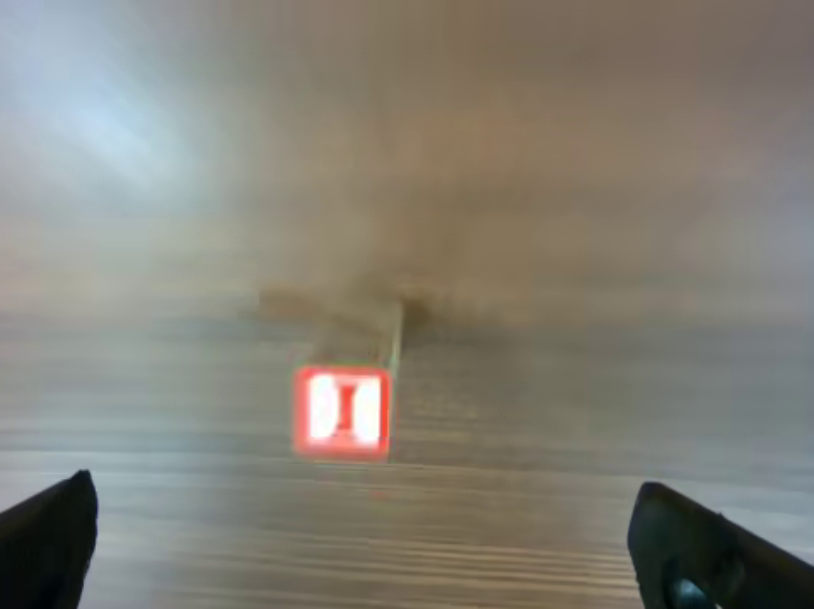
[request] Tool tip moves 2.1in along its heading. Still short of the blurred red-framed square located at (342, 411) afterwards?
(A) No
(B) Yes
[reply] (B)
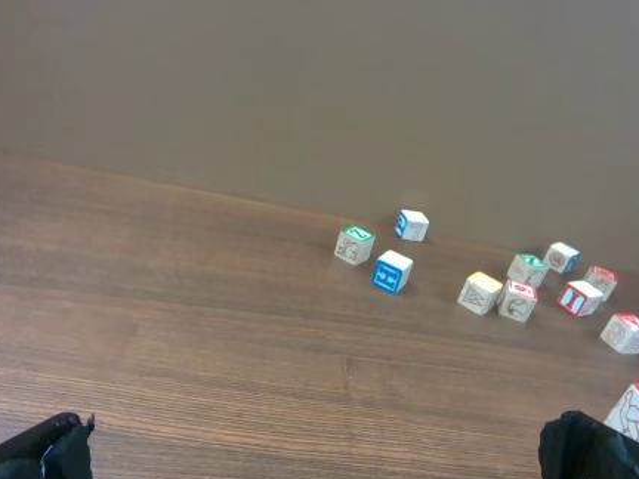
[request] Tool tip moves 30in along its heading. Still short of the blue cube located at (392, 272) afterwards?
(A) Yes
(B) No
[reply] (B)
